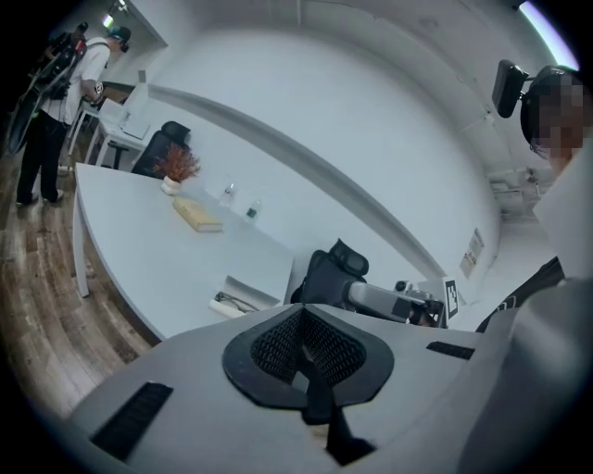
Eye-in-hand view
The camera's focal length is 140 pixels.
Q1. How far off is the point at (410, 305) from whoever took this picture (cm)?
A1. approx. 12.3 centimeters

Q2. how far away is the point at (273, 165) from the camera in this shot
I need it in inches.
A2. approx. 41.7 inches

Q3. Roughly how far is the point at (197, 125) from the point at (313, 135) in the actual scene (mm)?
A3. approx. 1182 millimeters

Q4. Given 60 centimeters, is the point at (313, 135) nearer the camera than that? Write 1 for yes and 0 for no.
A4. 0

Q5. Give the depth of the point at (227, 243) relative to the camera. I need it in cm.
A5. approx. 59.2 centimeters

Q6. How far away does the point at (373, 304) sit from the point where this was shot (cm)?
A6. approx. 12.9 centimeters

